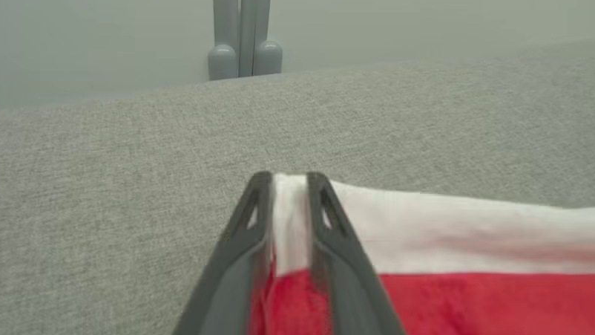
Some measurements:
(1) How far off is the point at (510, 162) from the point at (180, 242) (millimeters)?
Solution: 156 mm
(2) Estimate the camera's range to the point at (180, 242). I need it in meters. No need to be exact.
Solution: 0.12 m
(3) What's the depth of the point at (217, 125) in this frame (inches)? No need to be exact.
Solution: 7 in
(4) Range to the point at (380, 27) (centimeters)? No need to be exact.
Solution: 57 cm
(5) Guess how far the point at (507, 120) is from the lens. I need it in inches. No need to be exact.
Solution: 8 in
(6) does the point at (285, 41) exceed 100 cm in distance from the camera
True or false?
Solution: false
